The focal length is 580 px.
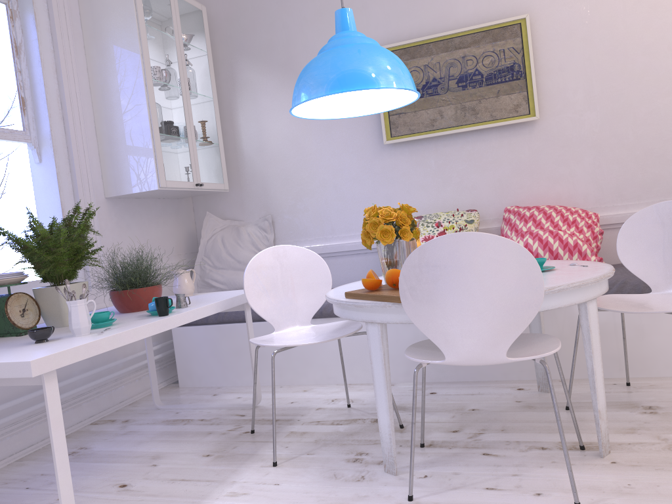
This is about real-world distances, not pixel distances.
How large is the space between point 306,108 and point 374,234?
0.78 meters

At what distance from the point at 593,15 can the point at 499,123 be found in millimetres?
806

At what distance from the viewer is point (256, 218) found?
4246mm

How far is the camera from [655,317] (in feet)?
9.12

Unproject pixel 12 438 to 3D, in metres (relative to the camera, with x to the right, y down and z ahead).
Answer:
(-1.53, 0.88, 2.76)

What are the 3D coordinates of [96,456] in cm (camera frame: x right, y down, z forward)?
(-108, 92, 262)

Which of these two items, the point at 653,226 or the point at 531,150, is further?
the point at 531,150

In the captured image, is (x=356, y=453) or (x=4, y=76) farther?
(x=4, y=76)

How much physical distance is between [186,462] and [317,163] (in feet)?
7.44

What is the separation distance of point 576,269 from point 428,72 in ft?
6.30

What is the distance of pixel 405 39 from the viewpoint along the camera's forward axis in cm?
379

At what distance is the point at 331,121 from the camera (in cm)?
400

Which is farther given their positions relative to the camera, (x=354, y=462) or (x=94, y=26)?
(x=94, y=26)

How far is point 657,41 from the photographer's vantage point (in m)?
3.33

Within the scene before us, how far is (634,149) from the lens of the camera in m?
3.41

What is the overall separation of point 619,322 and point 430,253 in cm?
157

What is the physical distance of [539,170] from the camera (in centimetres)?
359

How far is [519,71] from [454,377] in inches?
73.6

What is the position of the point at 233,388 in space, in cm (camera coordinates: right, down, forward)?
(-62, 83, 351)

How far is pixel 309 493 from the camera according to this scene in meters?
2.00

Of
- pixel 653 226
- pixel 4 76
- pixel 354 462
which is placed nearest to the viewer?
pixel 354 462

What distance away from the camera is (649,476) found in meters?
1.85

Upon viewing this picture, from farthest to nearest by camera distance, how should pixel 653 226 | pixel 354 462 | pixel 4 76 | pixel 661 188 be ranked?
pixel 661 188 → pixel 4 76 → pixel 653 226 → pixel 354 462
